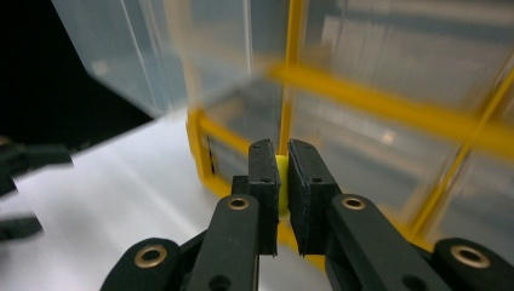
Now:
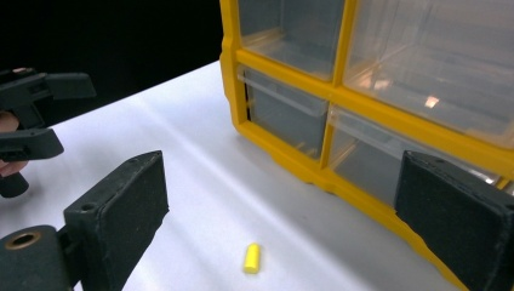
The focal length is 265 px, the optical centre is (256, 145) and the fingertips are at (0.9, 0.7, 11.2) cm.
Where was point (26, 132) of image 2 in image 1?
[10, 222]
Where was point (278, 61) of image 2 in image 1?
[238, 133]
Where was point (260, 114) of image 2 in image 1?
[222, 171]
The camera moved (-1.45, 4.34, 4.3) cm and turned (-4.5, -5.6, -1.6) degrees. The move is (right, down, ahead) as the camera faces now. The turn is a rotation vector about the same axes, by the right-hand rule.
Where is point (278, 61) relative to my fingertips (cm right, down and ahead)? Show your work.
Same point in image 1: (238, 133)
Lens distortion: small
Corrected for the turn = (238, 133) rotated by (4.5, 5.6, 1.6) degrees = (265, 112)
Shift in y = 112 - 61 = 51 px
Pixels from centre = 112 - 145 = -33 px
Depth = (focal length × move down - pixels from centre × move ahead) / shift = (265 × 4.34 - (-33) × 4.3) / 51 = (1150.1 - (-141.9)) / 51 = 1292 / 51 = 25.3 cm
Right of the camera = (x - centre x) × depth / focal length = (278 - 256) × 25.3 / 265 = 2.1 cm
Down from the camera = (y - centre y) × depth / focal length = (61 - 145) × 25.3 / 265 = -8.0 cm
Offset = (right, down, depth) - fingertips = (2.1, -8.0, 25.3) - (0.9, 0.7, 11.2) = (1.2, -8.7, 14.1) cm
Is that point where the fingertips would close? no
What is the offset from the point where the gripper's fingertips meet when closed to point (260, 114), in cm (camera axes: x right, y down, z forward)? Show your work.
Same point in image 1: (222, 171)
Lens distortion: small
Corrected for the turn = (222, 171) rotated by (4.5, 5.6, 1.6) degrees = (248, 149)
Shift in y = 149 - 114 = 35 px
Pixels from centre = 149 - 145 = 4 px
Depth = (focal length × move down - pixels from centre × move ahead) / shift = (265 × 4.34 - 4 × 4.3) / 35 = (1150.1 - 17.2) / 35 = 1132.9 / 35 = 32.4 cm
Right of the camera = (x - centre x) × depth / focal length = (260 - 256) × 32.4 / 265 = 0.5 cm
Down from the camera = (y - centre y) × depth / focal length = (114 - 145) × 32.4 / 265 = -3.8 cm
Offset = (right, down, depth) - fingertips = (0.5, -3.8, 32.4) - (0.9, 0.7, 11.2) = (-0.4, -4.5, 21.2) cm
Is that point where the fingertips would close? no
